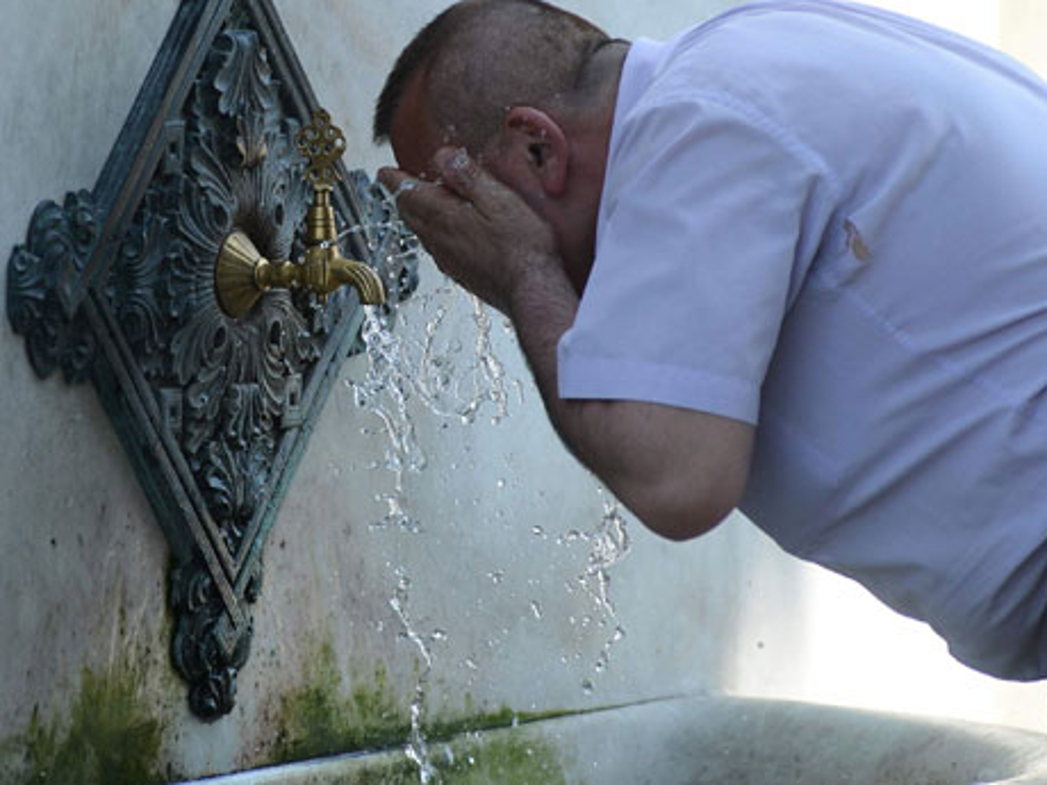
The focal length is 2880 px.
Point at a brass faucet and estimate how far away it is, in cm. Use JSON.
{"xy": [317, 237], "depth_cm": 244.5}
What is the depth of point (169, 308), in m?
2.360
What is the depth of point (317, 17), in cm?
262.2
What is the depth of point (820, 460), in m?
1.923
